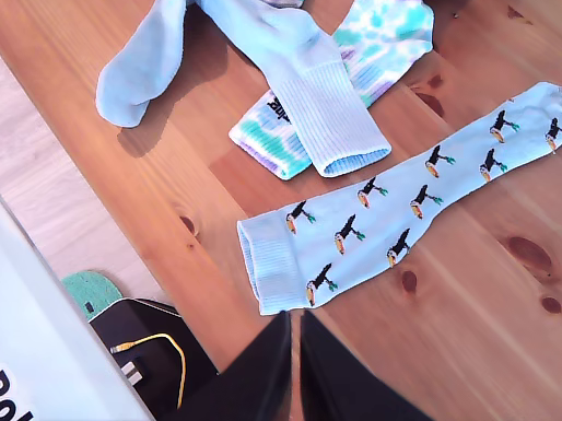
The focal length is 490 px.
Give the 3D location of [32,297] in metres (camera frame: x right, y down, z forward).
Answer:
(-0.180, 0.063, 0.362)

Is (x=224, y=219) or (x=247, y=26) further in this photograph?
(x=247, y=26)

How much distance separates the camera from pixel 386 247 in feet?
1.217

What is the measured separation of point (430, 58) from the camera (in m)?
0.455

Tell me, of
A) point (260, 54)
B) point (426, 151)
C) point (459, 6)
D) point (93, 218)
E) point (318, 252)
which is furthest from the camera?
point (93, 218)

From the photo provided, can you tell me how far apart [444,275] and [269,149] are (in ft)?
0.555

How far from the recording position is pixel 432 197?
1.254ft

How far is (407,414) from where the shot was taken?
0.264ft

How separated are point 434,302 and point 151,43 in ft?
1.031

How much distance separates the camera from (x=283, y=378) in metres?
0.106

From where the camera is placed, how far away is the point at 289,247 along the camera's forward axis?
1.229 ft

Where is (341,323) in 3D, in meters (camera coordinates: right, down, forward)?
(0.044, 0.082, 0.360)

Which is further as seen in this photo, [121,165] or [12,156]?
[12,156]

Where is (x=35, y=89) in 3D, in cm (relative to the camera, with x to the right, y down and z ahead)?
(-22.4, -11.1, 46.0)

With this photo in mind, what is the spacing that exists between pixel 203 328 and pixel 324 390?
0.286 meters

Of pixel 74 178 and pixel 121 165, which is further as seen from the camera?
pixel 74 178

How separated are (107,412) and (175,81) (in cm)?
28.3

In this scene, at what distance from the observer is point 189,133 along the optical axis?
432 millimetres

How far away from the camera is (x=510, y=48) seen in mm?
456

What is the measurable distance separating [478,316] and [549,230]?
0.303 ft

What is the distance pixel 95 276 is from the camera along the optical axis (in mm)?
1179

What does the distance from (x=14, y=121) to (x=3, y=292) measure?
1.139 meters

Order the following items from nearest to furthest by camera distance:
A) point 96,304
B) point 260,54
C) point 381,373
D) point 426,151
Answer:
point 381,373, point 426,151, point 260,54, point 96,304
